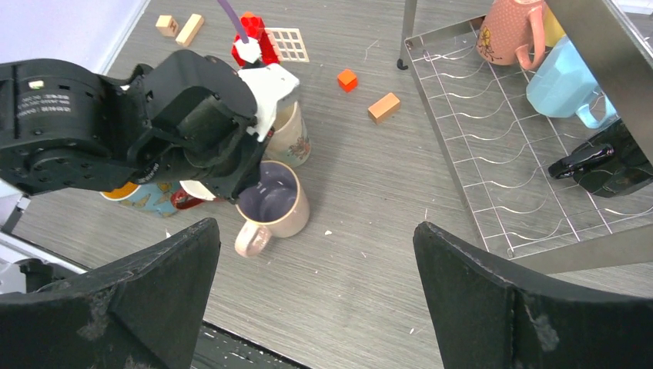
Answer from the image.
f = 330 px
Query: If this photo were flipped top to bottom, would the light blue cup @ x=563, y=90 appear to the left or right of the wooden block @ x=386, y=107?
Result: Right.
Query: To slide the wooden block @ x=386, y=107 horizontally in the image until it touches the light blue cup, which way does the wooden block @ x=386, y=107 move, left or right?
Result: Right.
